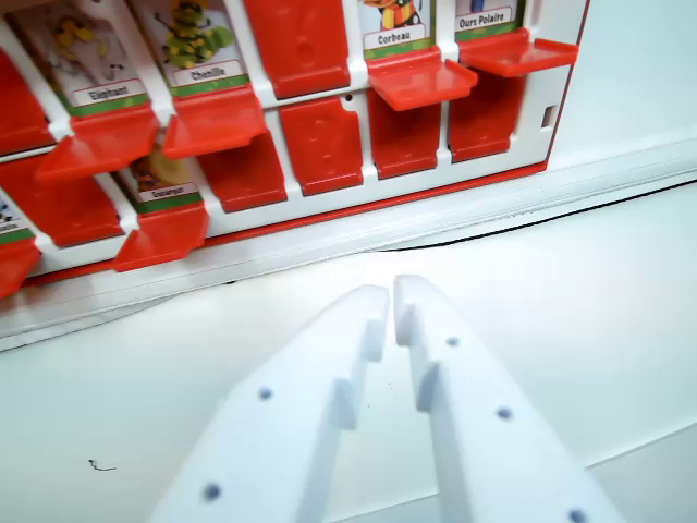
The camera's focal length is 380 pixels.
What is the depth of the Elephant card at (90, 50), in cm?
11.6
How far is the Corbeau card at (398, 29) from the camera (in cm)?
13.4
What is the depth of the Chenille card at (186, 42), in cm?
11.4
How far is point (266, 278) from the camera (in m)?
0.183
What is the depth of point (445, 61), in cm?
12.4
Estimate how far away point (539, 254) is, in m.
0.194
